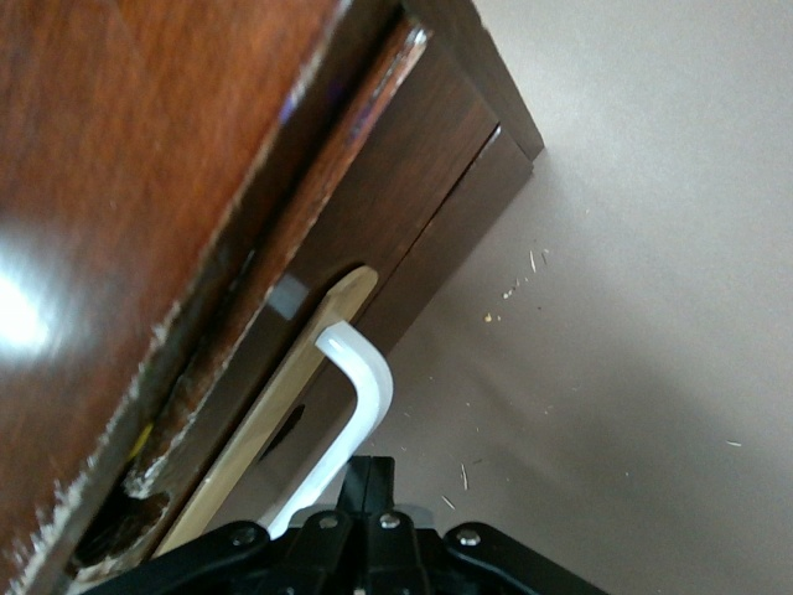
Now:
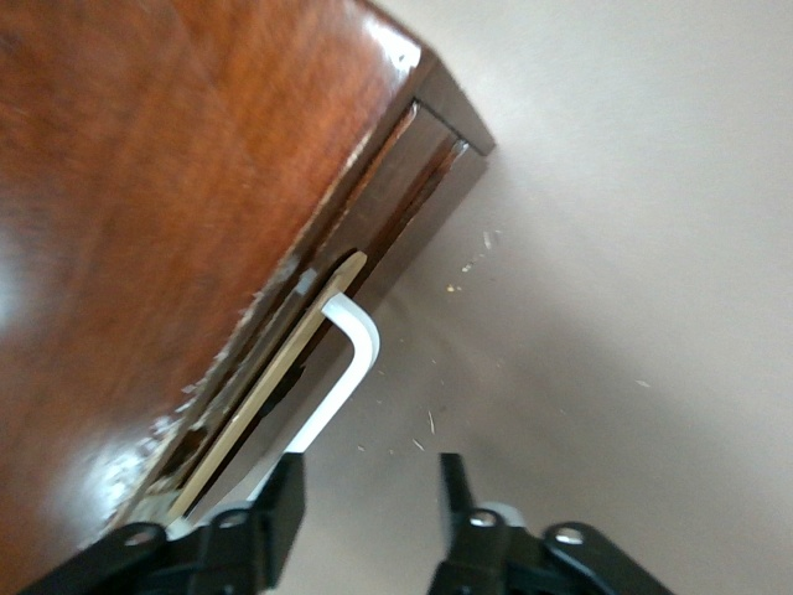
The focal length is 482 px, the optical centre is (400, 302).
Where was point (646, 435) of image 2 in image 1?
[742, 514]
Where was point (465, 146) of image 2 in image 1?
[499, 128]
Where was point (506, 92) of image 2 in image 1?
[556, 85]
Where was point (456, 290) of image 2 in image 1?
[496, 320]
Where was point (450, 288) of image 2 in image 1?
[488, 317]
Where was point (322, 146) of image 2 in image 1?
[256, 77]
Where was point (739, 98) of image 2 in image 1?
out of view
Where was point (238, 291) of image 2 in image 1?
[149, 300]
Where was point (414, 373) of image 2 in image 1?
[444, 418]
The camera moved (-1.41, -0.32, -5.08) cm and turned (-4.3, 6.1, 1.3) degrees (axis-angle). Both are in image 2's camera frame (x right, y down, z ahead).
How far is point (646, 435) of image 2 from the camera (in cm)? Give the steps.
Same point in image 1: (742, 514)
Lens distortion: small
Without the rotation = (742, 514) rotated by (4.3, -6.1, -1.3) degrees = (666, 454)
Parallax in x = 666 - 646 = 20 px
Pixels from centre = 666 - 400 = 266 px
Depth = (focal length × move right - pixels from centre × move ahead) / parallax = (482 × (-1.41) - 266 × (-5.08)) / 20 = (-679.62 - (-1351.28)) / 20 = 671.66 / 20 = 33.6 cm
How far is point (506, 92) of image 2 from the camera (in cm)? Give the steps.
Same point in image 1: (556, 85)
Lens distortion: small
Without the rotation = (556, 85) rotated by (4.3, -6.1, -1.3) degrees = (500, 44)
Parallax in y = 44 - 92 = -48 px
Pixels from centre = 44 - 302 = -258 px
Depth = (focal length × move down - pixels from centre × move ahead) / parallax = (482 × (-0.32) - (-258) × (-5.08)) / (-48) = (-154.24 - 1310.64) / (-48) = -1464.88 / (-48) = 30.5 cm
